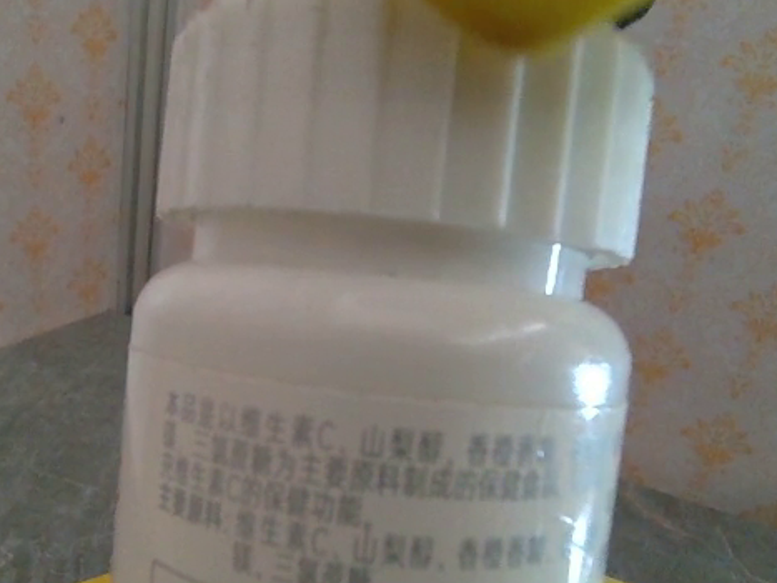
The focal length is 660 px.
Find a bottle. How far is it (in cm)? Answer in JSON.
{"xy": [378, 383], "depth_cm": 4.9}
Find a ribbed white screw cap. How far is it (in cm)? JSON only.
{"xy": [326, 95], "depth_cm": 5.0}
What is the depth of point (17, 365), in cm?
58.4
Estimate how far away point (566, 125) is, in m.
0.05
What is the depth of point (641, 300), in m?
0.58
